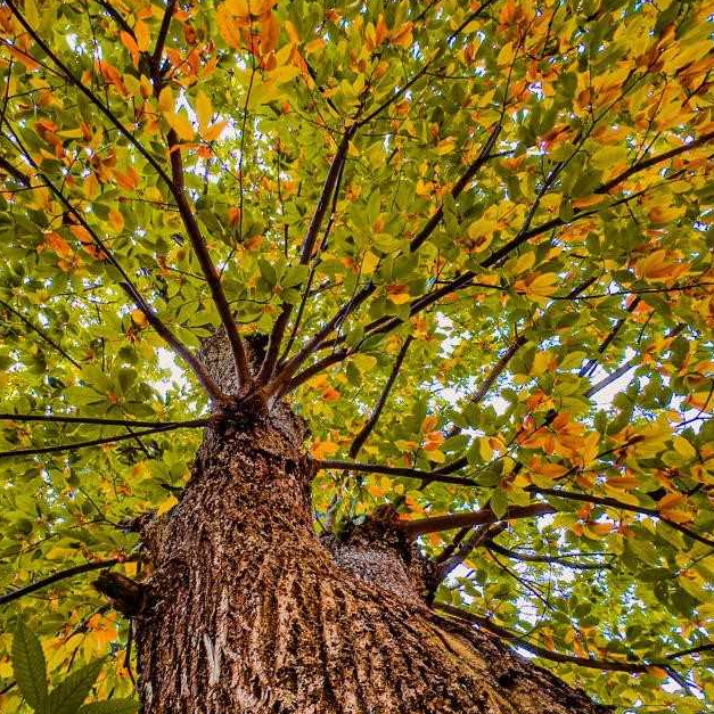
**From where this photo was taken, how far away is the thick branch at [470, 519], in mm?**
2134 mm.

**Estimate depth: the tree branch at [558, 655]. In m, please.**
The tree branch at [558, 655] sits about 2.096 m away.

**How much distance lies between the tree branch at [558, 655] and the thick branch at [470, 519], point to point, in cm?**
Around 54.6 cm.

